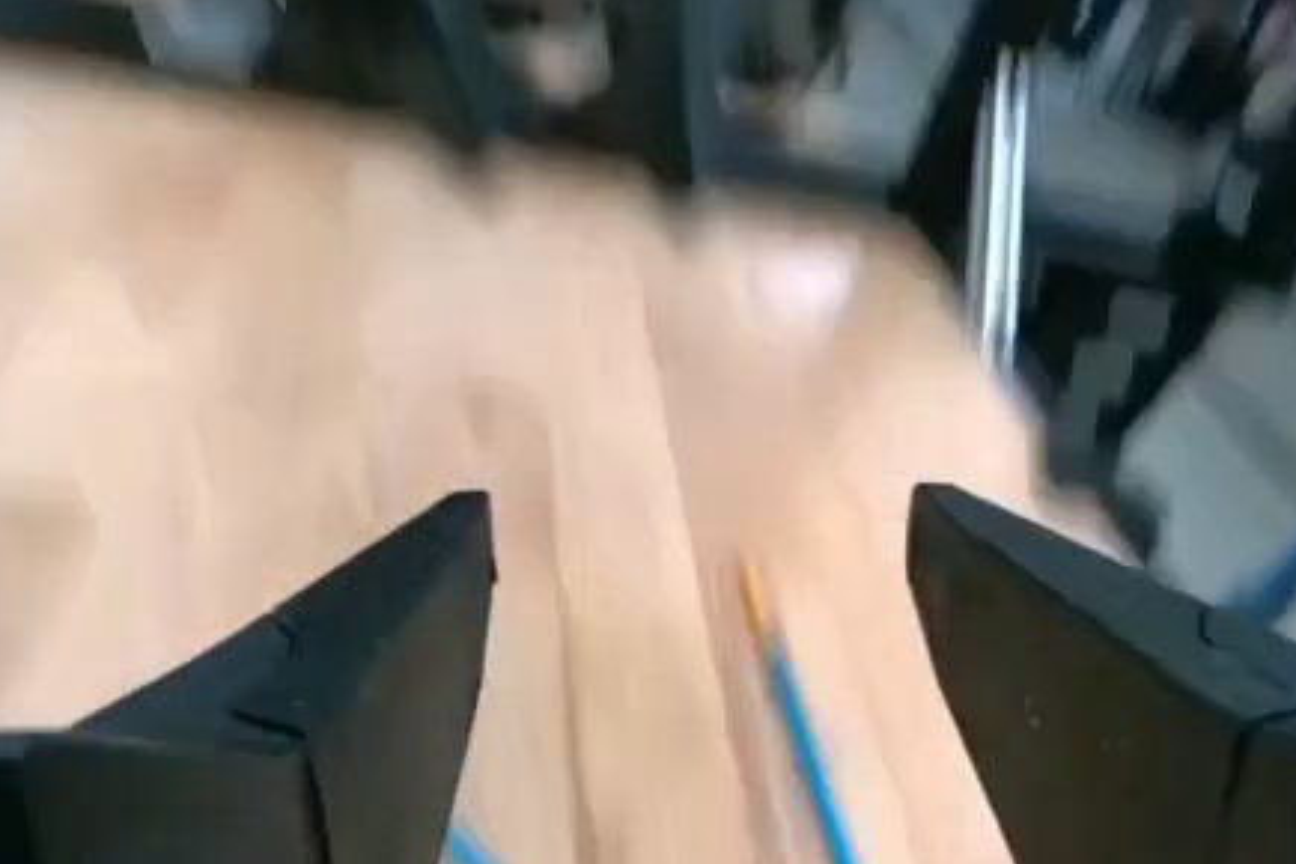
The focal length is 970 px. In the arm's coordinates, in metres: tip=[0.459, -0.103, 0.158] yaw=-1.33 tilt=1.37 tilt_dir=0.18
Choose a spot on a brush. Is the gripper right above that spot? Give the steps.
Brush: pixel (791, 716)
Going straight down, the gripper lands: below the image
Error right in the image ≈ 0.088 m
Error up in the image ≈ 0.102 m
Image right, in the arm's axes = (cos(yaw), sin(yaw)) = (cos(-1.33), sin(-1.33)) = (0.238, -0.971)
Image up, in the arm's axes = (-sin(yaw), cos(yaw)) = (0.971, 0.238)
Move = error right × image right + error up × image up = 0.088 × (0.238, -0.971) + 0.102 × (0.971, 0.238) = (0.120, -0.061) m
Goal = tip + move = (0.459, -0.103) + (0.120, -0.061) = (0.579, -0.164) m
Distance to move = √(0.120² + (-0.061)²) = 0.135 m
Lined up (within 0.02 m)? 0.135 ≥ 0.02, so no
